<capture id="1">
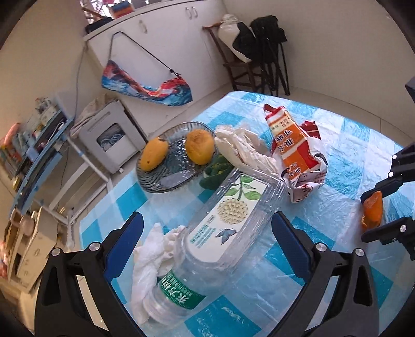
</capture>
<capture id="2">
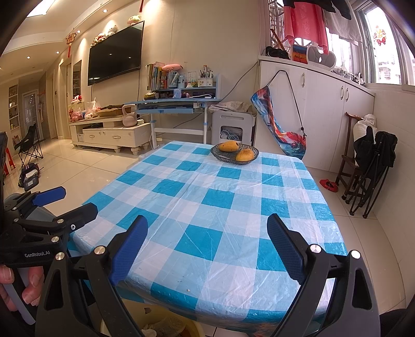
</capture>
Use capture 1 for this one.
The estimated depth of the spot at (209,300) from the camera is twelve centimetres.
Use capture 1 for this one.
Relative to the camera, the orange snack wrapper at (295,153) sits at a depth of sixteen centimetres.
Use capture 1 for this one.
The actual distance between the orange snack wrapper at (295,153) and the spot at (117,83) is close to one hundred three centimetres.
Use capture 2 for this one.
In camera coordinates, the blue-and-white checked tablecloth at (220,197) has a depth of thirty-two centimetres.
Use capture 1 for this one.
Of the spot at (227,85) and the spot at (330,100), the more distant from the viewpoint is the spot at (227,85).
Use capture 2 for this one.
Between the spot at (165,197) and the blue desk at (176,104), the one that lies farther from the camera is the blue desk at (176,104).
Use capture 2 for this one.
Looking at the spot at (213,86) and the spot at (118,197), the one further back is the spot at (213,86).
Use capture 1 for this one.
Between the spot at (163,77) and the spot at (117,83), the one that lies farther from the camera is the spot at (163,77).
